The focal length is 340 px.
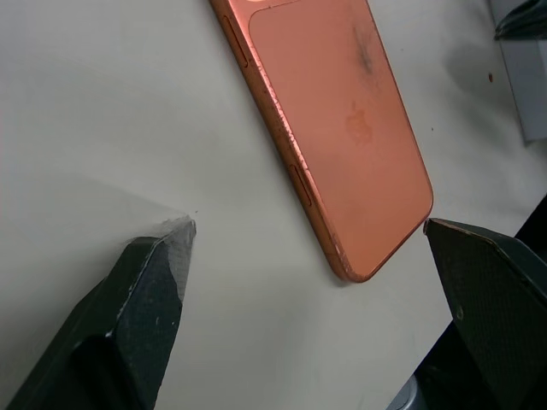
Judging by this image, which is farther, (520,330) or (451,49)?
(451,49)

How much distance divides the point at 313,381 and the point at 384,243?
0.208 feet

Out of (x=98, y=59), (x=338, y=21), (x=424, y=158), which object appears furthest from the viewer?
(x=424, y=158)

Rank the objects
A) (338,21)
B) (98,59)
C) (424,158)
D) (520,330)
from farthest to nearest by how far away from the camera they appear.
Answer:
(424,158), (338,21), (98,59), (520,330)

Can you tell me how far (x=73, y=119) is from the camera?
89mm

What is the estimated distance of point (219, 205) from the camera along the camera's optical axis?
11.2 cm

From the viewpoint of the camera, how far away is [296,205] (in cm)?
13.1

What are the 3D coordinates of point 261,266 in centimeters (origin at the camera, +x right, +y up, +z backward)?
(-0.4, -2.1, -12.0)

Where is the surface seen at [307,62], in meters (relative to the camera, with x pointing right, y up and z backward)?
(0.013, 0.054, -0.125)

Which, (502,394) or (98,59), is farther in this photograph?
(98,59)

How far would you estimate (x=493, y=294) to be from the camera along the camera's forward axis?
0.069 metres

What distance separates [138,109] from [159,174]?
0.020 m

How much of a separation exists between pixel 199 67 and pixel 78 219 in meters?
0.060

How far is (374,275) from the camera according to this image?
0.152 metres

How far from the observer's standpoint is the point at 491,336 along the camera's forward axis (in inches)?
2.74

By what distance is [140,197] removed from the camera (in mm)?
97

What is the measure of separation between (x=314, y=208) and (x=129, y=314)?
3.20 inches

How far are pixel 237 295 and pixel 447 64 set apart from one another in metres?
0.194

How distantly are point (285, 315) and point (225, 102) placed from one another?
8.0 centimetres

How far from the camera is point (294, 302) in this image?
5.03 inches

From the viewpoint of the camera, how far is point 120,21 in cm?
9.7

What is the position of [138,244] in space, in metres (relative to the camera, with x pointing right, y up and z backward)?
(-0.029, -0.008, -0.072)

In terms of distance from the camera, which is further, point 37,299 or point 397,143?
point 397,143
